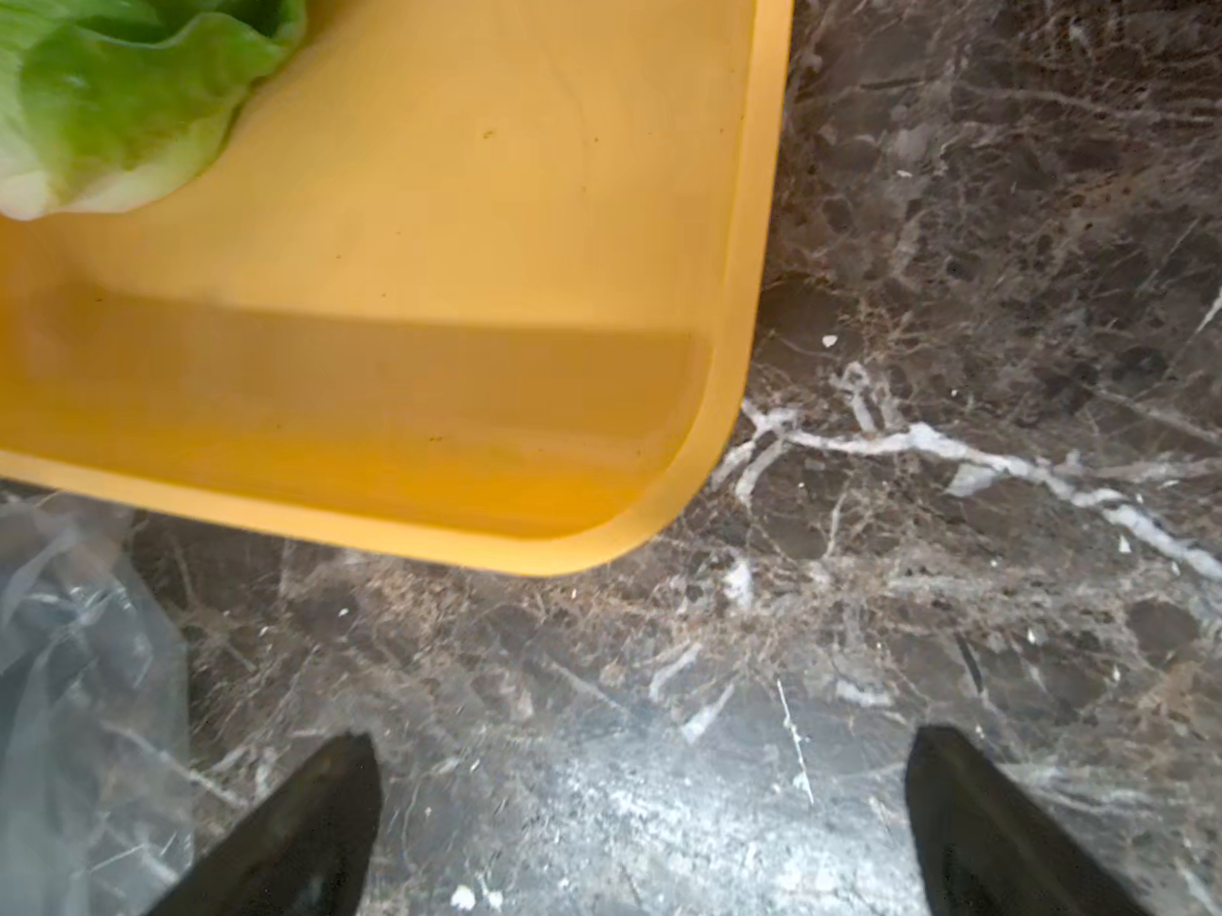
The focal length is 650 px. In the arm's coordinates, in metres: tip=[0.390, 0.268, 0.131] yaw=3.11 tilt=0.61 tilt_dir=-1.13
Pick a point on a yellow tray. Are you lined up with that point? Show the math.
Yellow tray: pixel (760, 175)
Spot straight below the gripper: (756, 597)
Offset right in the picture ≈ 0.012 m
Offset up in the picture ≈ 0.097 m
Picture right, in the arm's axes = (cos(yaw), sin(yaw)) = (cos(3.11), sin(3.11)) = (-1.000, 0.032)
Picture up, in the arm's axes = (-sin(yaw), cos(yaw)) = (-0.032, -1.000)
Move = offset right × picture right + offset up × picture up = 0.012 × (-1.000, 0.032) + 0.097 × (-0.032, -1.000) = (-0.015, -0.097) m
New position = tip + move = (0.390, 0.268) + (-0.015, -0.097) = (0.375, 0.171) m
Distance to move = √((-0.015)² + (-0.097)²) = 0.098 m
Lined up (within 0.02 m)? 0.098 ≥ 0.02, so no
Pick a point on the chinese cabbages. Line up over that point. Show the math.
Chinese cabbages: pixel (47, 22)
Spot straight below the gripper: (756, 597)
Offset right in the picture ≈ -0.192 m
Offset up in the picture ≈ 0.158 m
Picture right, in the arm's axes = (cos(yaw), sin(yaw)) = (cos(3.11), sin(3.11)) = (-1.000, 0.032)
Picture up, in the arm's axes = (-sin(yaw), cos(yaw)) = (-0.032, -1.000)
Move = offset right × picture right + offset up × picture up = -0.192 × (-1.000, 0.032) + 0.158 × (-0.032, -1.000) = (0.187, -0.164) m
New position = tip + move = (0.390, 0.268) + (0.187, -0.164) = (0.577, 0.104) m
Distance to move = √(0.187² + (-0.164)²) = 0.249 m
Lined up before moving (within 0.02 m)? 0.249 ≥ 0.02, so no
